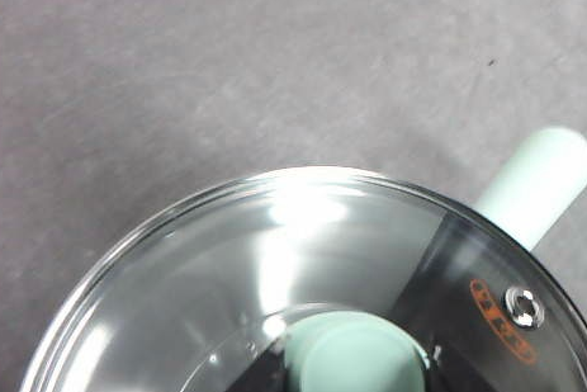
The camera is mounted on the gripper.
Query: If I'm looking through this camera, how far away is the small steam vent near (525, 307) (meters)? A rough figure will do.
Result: ~0.17 meters
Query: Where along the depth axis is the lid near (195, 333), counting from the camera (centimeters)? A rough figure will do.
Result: ~17 centimeters
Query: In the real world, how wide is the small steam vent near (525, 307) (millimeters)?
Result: ~14 millimeters
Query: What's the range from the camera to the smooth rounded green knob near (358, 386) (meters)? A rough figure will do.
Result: ~0.11 meters
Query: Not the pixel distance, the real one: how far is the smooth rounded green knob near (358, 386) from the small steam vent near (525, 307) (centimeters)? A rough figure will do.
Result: ~9 centimeters
